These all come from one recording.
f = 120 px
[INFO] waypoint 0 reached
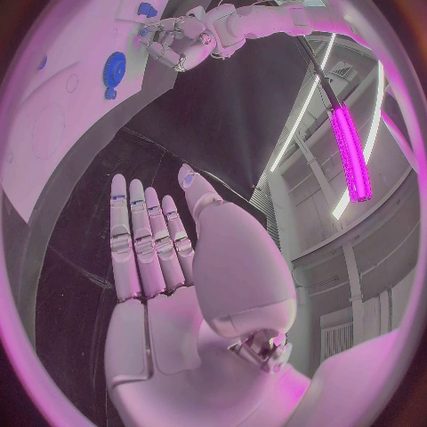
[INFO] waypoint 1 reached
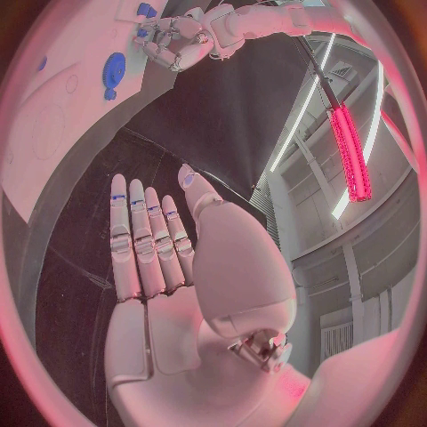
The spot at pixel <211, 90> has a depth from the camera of 68.7 centimeters.
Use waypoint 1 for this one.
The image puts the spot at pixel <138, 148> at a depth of 78.0 centimeters.
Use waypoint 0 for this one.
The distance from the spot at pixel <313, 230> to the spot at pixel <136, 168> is 270.5 centimeters.
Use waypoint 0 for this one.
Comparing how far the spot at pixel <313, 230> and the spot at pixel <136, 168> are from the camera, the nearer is the spot at pixel <136, 168>.
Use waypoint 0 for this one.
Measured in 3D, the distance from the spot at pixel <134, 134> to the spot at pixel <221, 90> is 73.4 centimeters.
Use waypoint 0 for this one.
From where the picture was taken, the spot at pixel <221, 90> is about 69.3 centimeters away.
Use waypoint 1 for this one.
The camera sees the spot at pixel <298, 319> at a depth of 114.5 centimeters.
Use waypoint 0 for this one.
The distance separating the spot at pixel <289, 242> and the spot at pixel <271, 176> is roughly 108.9 centimeters.
